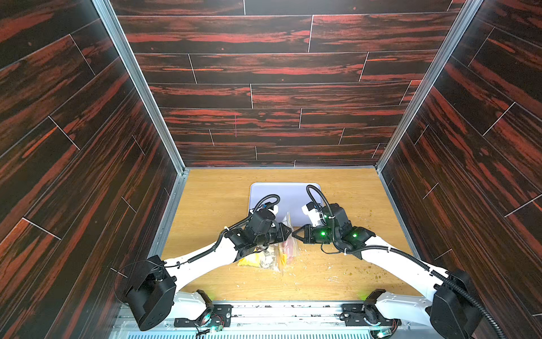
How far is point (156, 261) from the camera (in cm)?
44.5
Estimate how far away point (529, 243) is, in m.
0.536
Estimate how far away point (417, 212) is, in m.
0.943
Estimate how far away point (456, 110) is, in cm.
73.4
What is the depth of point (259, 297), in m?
0.796
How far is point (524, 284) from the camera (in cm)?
54.5
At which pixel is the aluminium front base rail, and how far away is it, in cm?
(251, 319), 75.8 cm
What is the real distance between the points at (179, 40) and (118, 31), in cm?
20.4
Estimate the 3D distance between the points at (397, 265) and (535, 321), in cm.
41.2
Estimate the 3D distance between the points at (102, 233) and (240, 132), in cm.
69.5
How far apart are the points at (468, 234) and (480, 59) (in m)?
0.566
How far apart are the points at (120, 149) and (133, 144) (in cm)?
8.1
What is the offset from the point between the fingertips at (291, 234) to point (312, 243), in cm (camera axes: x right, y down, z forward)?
6.0, 0.8, -10.0
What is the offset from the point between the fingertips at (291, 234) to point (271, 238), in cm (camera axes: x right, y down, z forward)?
-7.7, -0.6, -10.1
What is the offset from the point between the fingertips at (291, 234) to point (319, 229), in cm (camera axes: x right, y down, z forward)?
8.3, -3.7, -9.2
